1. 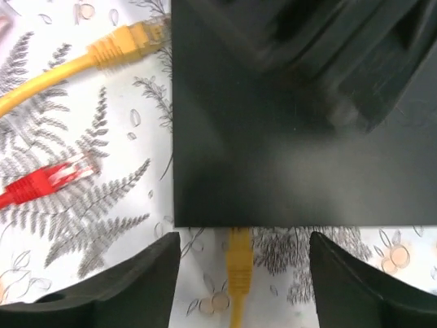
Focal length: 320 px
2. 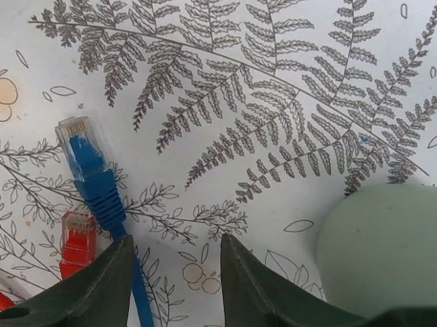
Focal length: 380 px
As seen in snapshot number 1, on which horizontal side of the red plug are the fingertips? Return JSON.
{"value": "right"}
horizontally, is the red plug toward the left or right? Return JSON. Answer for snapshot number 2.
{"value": "left"}
